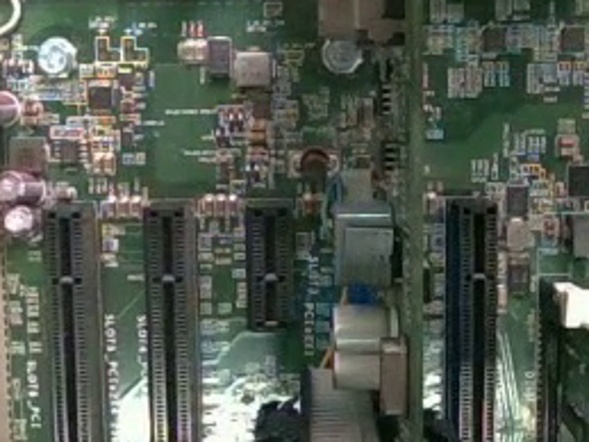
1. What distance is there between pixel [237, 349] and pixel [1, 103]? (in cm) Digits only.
7.0
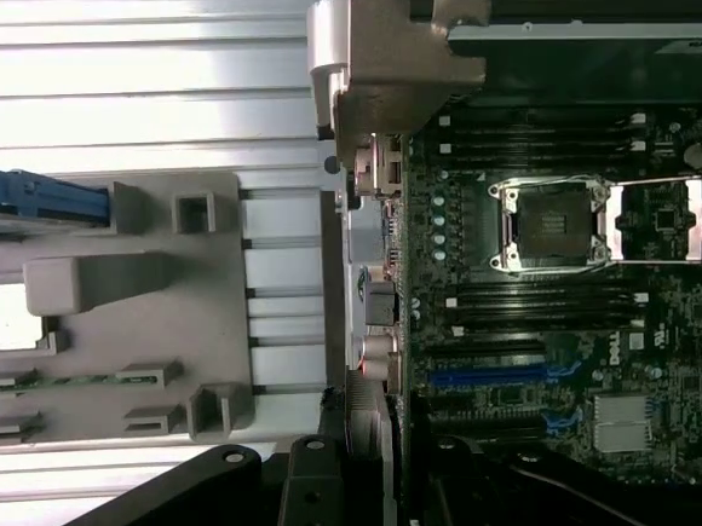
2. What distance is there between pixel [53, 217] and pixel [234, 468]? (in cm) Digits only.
24.4
